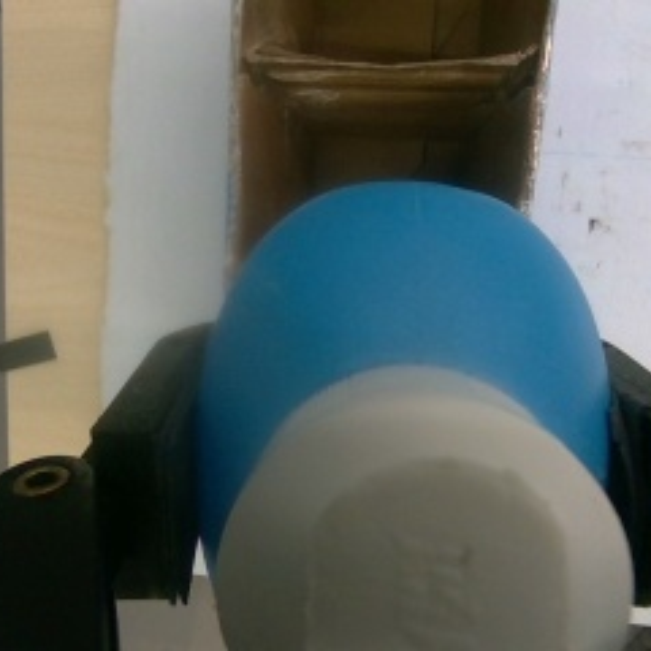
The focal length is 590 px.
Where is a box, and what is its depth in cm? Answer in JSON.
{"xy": [386, 88], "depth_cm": 23.6}
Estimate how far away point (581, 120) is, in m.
0.347
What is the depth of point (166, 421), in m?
0.076
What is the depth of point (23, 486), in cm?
6.7
